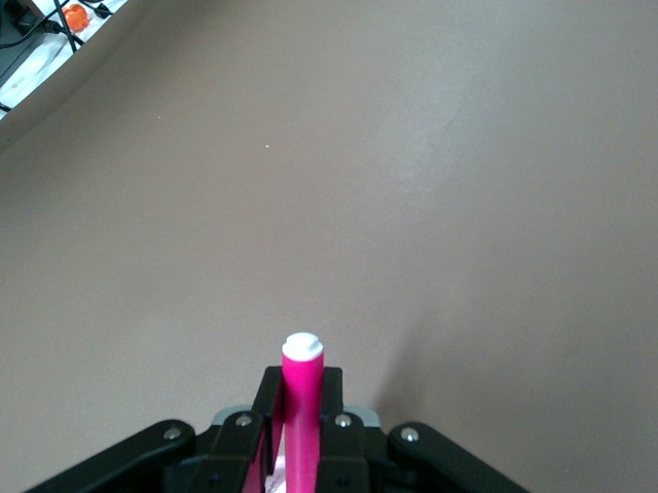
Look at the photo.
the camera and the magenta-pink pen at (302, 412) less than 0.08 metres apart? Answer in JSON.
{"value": false}
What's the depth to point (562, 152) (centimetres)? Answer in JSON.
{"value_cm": 34.5}
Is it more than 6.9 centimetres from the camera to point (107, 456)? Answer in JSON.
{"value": true}
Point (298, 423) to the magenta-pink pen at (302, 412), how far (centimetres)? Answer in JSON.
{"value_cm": 0.5}
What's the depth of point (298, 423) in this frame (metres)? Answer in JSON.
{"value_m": 0.145}
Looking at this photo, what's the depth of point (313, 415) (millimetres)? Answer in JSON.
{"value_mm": 145}
